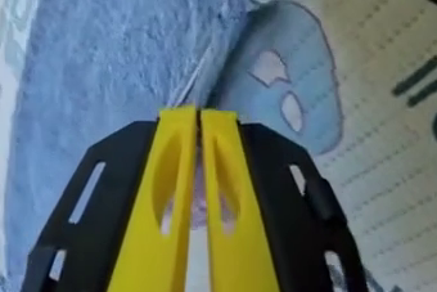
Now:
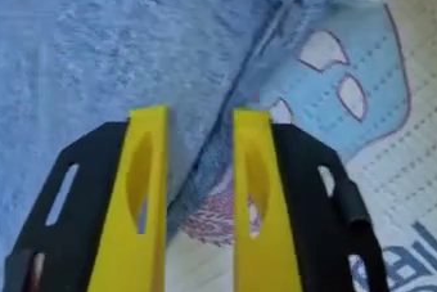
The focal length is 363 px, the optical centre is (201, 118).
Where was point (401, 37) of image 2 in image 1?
[335, 63]
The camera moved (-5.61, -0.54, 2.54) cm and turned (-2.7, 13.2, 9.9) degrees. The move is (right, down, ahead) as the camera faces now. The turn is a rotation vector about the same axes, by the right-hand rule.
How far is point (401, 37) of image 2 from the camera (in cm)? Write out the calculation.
Match in image 1: (335, 63)
Lens distortion: too large to triangulate
Depth ≈ 11.7 cm
